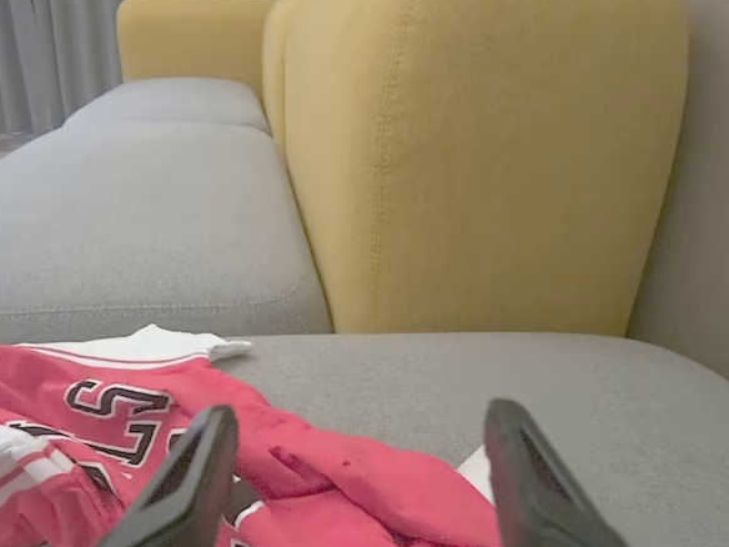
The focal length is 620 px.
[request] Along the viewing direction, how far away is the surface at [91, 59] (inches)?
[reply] 137.0 in
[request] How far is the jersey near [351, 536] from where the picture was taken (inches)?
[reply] 9.1 in
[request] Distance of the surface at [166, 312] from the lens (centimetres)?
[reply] 61.9 cm
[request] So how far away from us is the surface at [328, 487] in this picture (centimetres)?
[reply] 26.6 cm
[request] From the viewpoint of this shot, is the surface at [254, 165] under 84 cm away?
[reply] no
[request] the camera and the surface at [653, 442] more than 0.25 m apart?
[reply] yes
